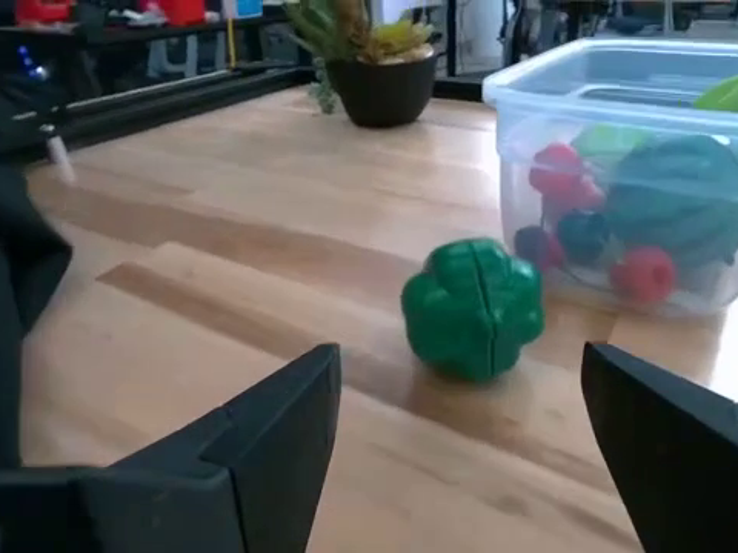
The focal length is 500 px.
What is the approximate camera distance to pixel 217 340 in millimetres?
209

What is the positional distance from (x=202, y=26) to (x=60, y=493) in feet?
8.897

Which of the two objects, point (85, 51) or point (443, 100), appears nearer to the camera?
point (443, 100)

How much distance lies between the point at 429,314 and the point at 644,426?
86 mm

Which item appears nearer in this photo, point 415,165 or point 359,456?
point 359,456

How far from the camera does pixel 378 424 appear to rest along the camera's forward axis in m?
0.164

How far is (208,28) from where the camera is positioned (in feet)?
8.066

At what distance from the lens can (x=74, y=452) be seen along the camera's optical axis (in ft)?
0.547

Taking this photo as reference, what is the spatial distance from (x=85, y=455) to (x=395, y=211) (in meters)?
0.198

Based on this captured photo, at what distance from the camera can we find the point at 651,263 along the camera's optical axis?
0.604ft

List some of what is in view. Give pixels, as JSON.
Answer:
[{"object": "clear plastic container", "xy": [675, 162]}]

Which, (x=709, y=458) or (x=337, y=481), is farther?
(x=337, y=481)

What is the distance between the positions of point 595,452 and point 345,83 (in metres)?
0.377

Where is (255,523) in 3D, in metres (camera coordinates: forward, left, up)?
(0.067, 0.014, -0.032)

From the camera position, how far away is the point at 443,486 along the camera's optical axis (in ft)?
0.466

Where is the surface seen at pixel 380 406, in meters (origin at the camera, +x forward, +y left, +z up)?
(0.170, -0.004, -0.044)

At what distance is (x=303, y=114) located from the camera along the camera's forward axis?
1.689 ft

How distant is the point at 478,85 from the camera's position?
1.706ft
